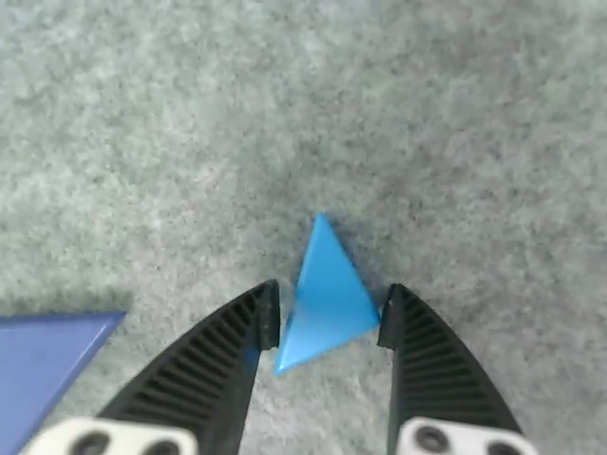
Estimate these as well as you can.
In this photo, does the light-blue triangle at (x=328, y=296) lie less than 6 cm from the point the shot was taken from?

No

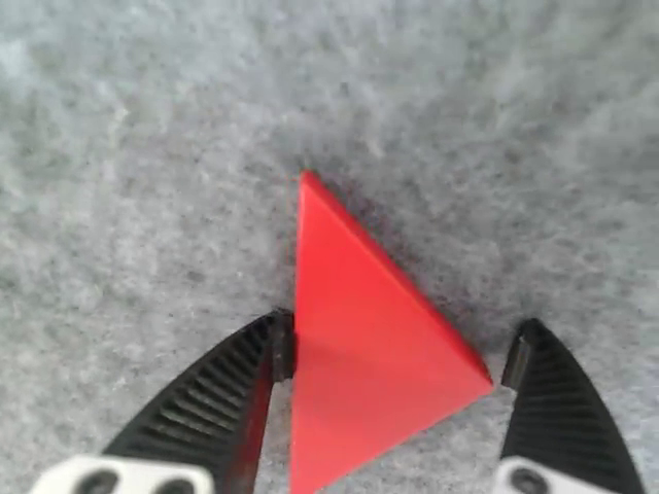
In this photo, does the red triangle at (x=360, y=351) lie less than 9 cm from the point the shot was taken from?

No

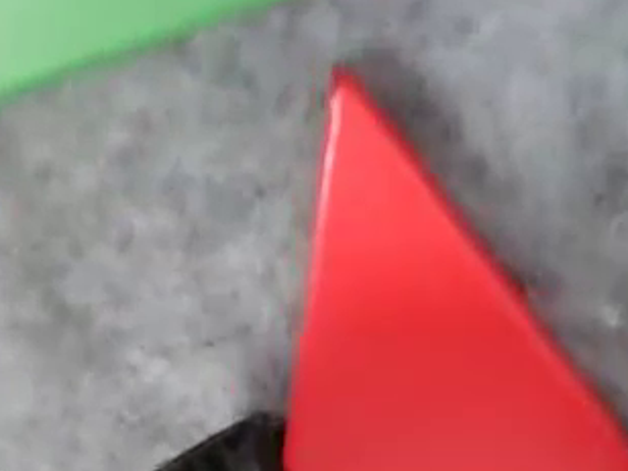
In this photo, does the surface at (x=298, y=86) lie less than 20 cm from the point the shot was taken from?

Yes

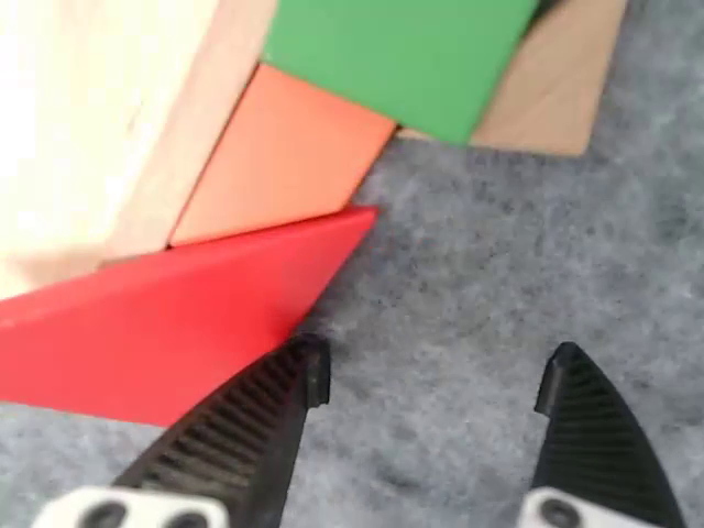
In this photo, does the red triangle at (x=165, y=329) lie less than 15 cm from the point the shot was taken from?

Yes

